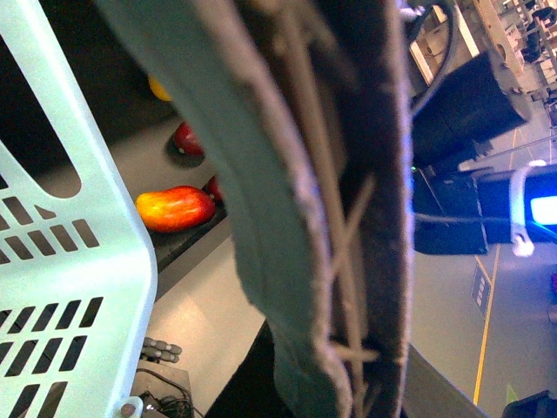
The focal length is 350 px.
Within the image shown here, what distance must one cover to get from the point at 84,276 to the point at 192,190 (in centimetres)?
32.0

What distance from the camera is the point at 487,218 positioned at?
0.24 metres

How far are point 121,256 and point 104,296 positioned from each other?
26 mm

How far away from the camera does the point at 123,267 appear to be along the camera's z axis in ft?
0.73

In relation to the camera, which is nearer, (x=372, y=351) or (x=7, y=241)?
(x=372, y=351)

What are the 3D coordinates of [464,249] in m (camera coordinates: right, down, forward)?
(0.136, 0.026, 0.252)

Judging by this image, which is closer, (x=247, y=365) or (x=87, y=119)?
(x=247, y=365)

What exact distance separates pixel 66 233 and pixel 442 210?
0.838 feet

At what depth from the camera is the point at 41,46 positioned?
15.6 cm

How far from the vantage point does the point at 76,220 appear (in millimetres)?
215

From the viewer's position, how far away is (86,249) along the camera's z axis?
22.5 cm

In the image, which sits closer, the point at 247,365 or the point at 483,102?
the point at 247,365

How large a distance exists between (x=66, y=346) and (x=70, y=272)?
5.1 centimetres

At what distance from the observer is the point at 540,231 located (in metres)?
0.23

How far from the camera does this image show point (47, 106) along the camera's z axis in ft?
0.55

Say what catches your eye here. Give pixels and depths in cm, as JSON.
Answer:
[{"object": "red mango", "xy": [174, 207], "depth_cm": 51.0}, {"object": "basket wall", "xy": [87, 261], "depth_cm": 22.8}]

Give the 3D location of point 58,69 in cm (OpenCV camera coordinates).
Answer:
(-10.4, -6.9, 16.3)

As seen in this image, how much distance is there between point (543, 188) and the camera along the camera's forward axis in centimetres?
22.3
